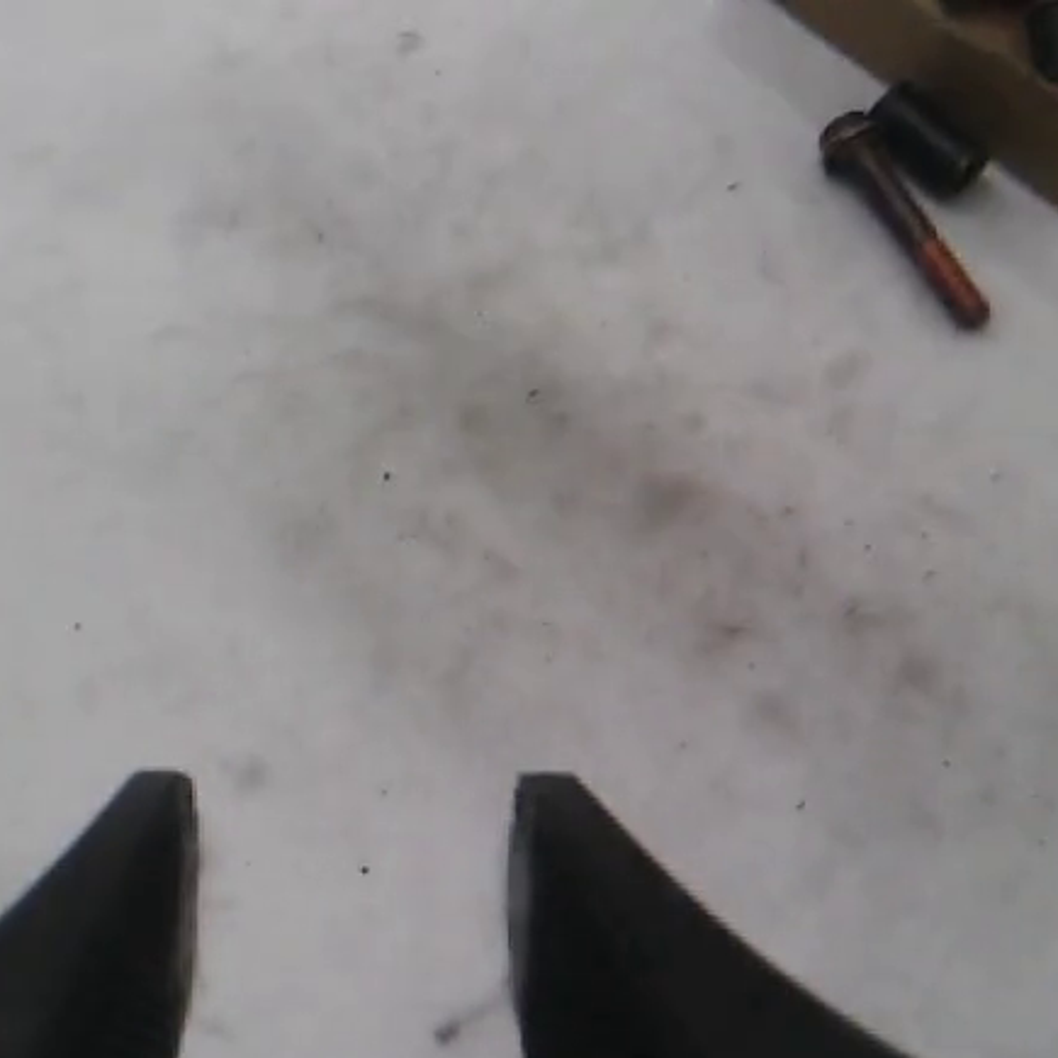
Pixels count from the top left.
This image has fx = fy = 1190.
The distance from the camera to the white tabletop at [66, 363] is 36.8 centimetres.
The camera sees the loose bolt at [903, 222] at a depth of 35.6 centimetres.
